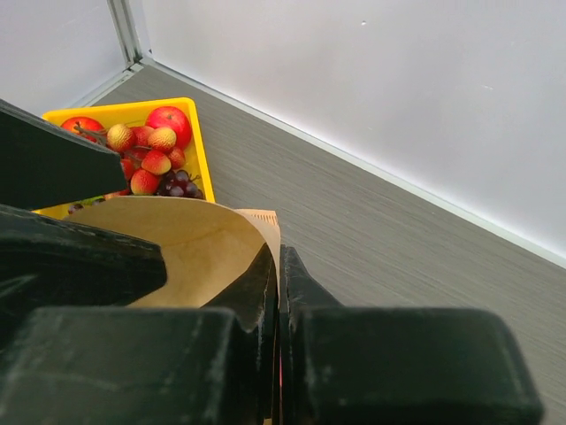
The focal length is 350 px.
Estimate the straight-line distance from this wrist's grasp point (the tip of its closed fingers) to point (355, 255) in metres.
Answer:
0.426

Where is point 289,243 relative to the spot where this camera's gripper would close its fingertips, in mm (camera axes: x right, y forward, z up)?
(11, 406, -31)

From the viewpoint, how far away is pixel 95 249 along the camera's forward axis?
0.088 m

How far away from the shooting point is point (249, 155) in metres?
0.642

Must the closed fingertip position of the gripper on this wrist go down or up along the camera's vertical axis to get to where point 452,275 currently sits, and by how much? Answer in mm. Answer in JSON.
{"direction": "down", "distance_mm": 85}

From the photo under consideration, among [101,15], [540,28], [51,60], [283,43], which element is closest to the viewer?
[540,28]

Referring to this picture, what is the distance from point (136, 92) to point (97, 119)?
0.152m

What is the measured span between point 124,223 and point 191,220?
0.026 m

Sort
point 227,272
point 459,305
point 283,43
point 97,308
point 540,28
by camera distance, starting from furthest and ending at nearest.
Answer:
point 283,43 > point 459,305 > point 540,28 > point 227,272 > point 97,308

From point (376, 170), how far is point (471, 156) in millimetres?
164

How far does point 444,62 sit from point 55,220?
0.528 m

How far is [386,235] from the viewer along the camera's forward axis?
1.912ft

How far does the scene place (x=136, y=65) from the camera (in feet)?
2.501

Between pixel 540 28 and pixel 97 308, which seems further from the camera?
pixel 540 28

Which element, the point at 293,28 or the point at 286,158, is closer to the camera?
the point at 293,28

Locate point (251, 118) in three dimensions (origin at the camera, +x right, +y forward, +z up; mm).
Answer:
(-66, 694, 188)

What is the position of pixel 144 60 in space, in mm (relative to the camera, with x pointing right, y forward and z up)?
(-311, 764, 336)

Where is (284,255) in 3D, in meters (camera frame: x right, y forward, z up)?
(0.000, 0.128, -0.016)

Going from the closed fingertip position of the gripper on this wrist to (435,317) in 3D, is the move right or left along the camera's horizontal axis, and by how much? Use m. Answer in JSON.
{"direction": "right", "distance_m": 0.018}

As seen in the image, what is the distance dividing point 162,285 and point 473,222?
63.3cm

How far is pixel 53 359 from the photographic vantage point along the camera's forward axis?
3.1 cm

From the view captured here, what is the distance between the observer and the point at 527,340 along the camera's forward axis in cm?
51.3

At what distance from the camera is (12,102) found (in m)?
0.605

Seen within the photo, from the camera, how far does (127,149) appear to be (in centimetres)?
51.0

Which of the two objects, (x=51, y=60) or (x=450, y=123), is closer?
(x=450, y=123)

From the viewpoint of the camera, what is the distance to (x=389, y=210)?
611mm

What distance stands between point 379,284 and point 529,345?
23.5 cm
